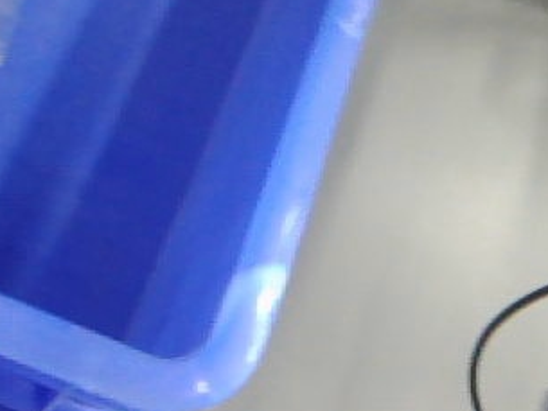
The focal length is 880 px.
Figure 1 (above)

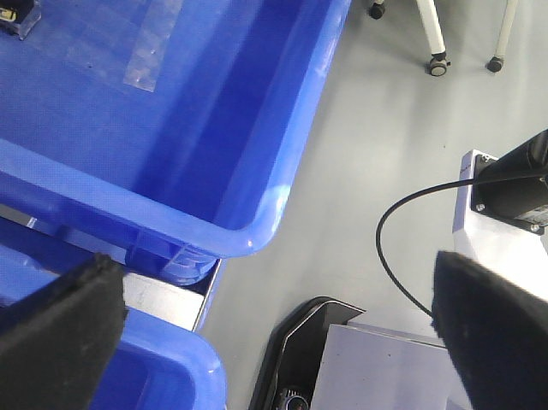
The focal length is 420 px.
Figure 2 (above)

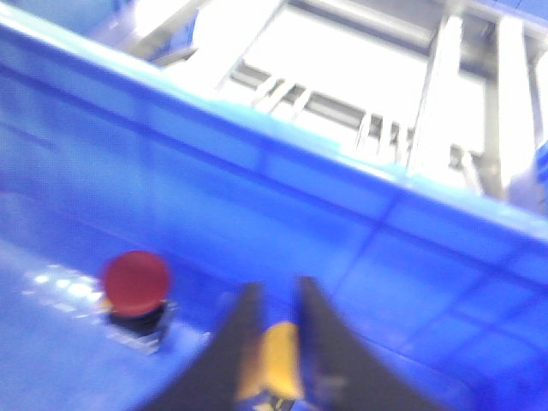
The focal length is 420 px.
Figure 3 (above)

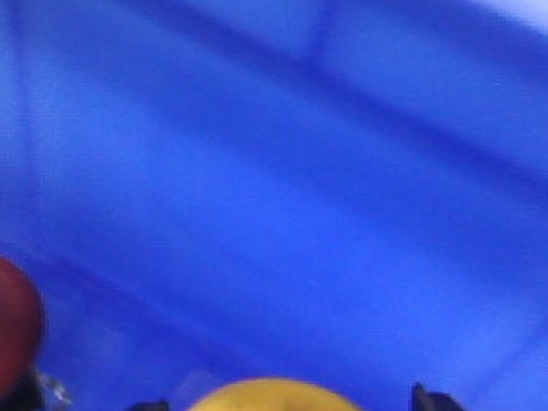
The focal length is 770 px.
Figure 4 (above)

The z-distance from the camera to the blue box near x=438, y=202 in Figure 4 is 119mm.
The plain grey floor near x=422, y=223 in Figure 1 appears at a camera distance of 1326mm.
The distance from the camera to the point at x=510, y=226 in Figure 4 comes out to 115mm.
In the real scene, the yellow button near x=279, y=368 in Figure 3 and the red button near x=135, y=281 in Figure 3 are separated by 90mm, point to point.
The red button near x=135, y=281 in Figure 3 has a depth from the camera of 230mm.
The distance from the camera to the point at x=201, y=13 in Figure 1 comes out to 485mm.
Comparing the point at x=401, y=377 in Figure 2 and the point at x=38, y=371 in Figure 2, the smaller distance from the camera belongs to the point at x=38, y=371 in Figure 2.
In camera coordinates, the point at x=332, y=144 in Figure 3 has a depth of 201mm.
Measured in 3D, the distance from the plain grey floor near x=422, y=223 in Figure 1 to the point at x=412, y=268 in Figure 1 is 78mm.
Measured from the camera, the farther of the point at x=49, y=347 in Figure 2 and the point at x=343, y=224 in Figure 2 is the point at x=343, y=224 in Figure 2.
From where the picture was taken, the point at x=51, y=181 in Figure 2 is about 210mm away.
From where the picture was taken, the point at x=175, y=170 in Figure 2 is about 407mm away.
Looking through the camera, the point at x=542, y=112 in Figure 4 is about 100mm away.
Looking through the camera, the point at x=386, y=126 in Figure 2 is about 1401mm away.
